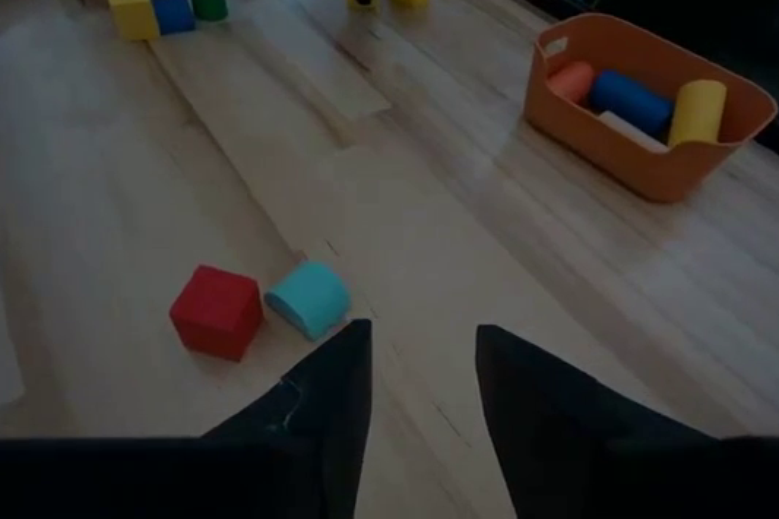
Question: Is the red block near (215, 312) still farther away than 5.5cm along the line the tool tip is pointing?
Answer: Yes.

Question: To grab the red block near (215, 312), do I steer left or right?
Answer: For the red block near (215, 312), it's left.

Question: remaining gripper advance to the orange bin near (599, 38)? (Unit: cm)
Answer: I'd say 32.3cm.

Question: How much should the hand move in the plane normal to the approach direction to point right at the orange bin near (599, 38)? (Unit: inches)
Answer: You'd move 6.4in to the right and 3.5in up.

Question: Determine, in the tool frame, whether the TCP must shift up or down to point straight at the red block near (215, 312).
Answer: Move down.

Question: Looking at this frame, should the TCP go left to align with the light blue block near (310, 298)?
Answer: Yes.

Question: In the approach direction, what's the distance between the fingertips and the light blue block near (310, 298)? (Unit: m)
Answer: The light blue block near (310, 298): 0.119m.

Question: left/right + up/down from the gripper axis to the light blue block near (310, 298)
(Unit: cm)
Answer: Go 4.8cm to the left and 4.5cm down.

